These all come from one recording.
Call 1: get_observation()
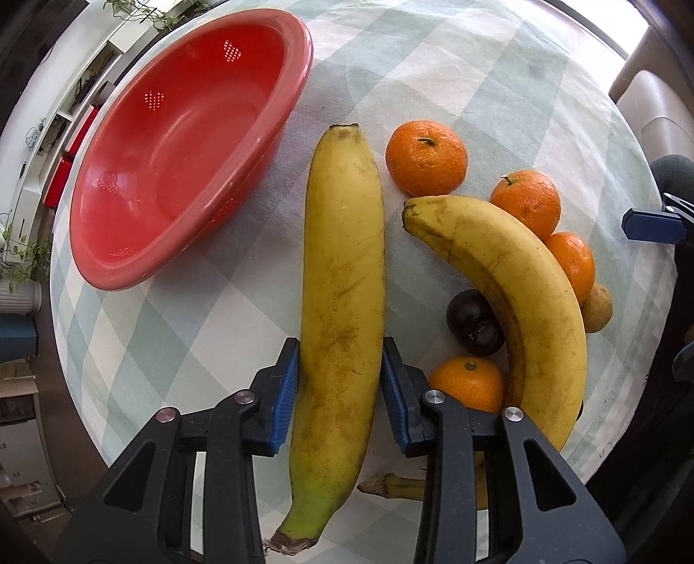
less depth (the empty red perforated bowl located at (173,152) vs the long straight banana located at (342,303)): the long straight banana
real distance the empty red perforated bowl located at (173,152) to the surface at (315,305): 150 mm
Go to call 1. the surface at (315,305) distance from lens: 97 mm
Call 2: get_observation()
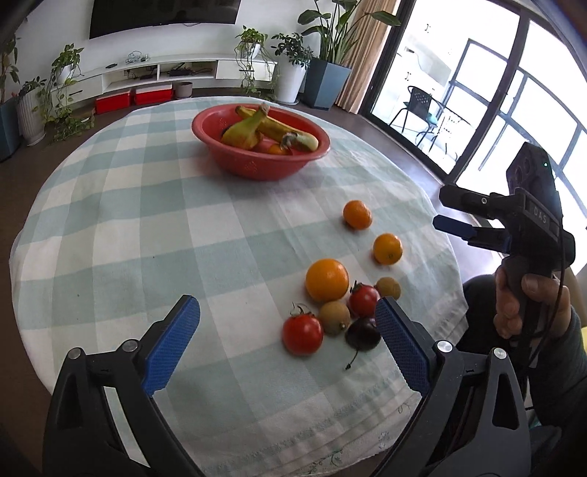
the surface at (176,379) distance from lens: 122 mm
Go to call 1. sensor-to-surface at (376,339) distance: 93 mm
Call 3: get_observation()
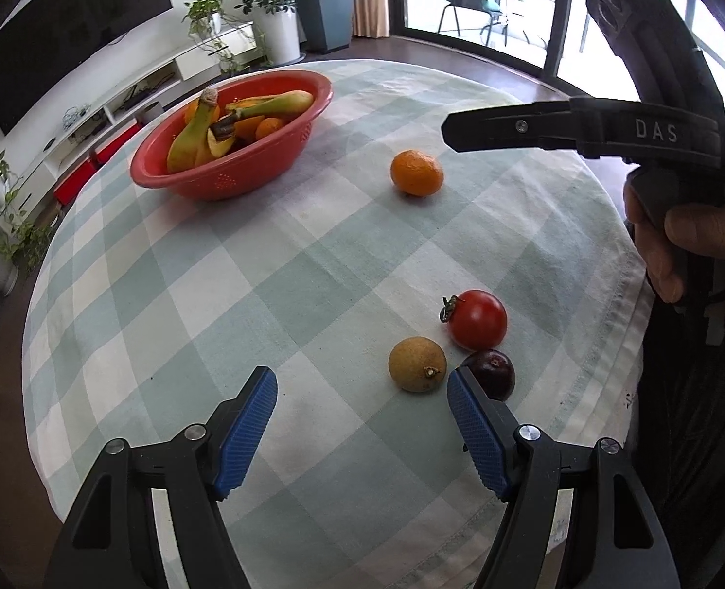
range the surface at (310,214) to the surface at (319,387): 122 mm
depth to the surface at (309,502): 119 mm
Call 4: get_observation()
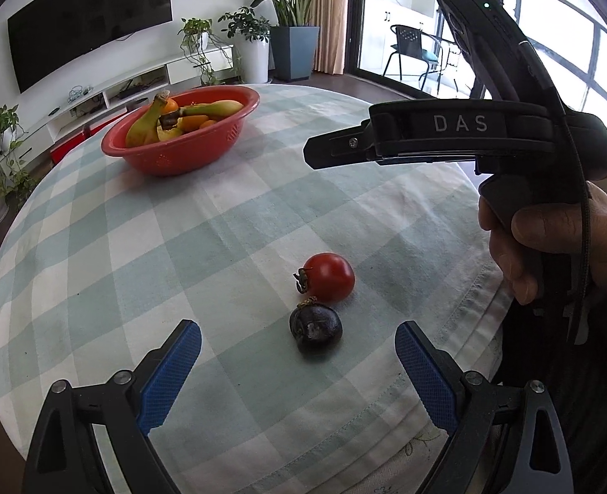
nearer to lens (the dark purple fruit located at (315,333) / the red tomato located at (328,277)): the dark purple fruit
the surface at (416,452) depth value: 94 mm
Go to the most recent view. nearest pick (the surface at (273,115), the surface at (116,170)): the surface at (116,170)
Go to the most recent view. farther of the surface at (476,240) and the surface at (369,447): the surface at (476,240)
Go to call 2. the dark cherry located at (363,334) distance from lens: 161 mm
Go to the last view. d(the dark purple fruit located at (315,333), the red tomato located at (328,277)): 34 mm
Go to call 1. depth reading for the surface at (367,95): 120 mm
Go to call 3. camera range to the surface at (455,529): 104 mm
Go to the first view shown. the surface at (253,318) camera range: 121 mm
